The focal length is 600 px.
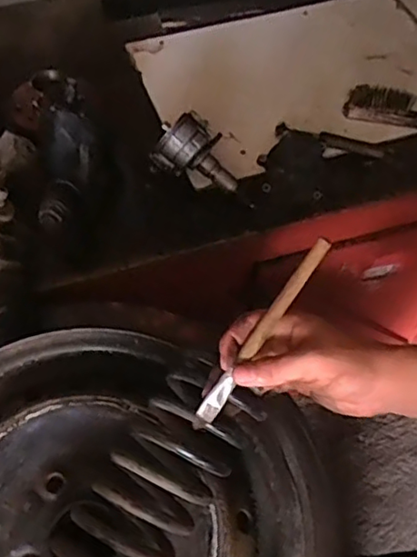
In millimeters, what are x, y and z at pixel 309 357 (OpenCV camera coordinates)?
(71, 57, 427)

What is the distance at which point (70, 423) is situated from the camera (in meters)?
0.551

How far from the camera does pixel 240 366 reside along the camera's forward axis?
44.0cm

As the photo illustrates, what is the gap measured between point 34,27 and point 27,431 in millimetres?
775

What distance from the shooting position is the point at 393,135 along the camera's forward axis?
0.971 meters

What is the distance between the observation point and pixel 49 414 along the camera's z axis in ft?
1.797

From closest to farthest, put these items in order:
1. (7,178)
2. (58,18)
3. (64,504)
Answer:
1. (64,504)
2. (7,178)
3. (58,18)

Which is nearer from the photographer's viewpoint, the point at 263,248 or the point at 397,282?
the point at 263,248

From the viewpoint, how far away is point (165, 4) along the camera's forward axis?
1.129 metres

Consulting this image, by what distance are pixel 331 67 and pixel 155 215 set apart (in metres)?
0.426

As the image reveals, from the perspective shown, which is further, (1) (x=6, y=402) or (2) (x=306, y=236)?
(2) (x=306, y=236)

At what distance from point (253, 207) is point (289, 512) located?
47.6 cm

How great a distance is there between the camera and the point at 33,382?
0.587m

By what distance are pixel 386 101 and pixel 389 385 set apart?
663 millimetres

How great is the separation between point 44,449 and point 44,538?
79 mm

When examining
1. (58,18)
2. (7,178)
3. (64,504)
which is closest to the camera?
(64,504)

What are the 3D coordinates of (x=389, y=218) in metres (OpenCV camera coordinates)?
(0.276, -0.090, 0.941)

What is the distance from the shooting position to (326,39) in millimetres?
1102

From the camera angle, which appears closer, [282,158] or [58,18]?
[282,158]

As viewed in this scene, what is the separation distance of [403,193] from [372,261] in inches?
5.87

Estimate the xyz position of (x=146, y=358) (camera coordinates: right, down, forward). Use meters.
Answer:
(-0.061, 0.080, 0.590)

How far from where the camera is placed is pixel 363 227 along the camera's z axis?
94.3 centimetres

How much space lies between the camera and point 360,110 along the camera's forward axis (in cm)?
98.0
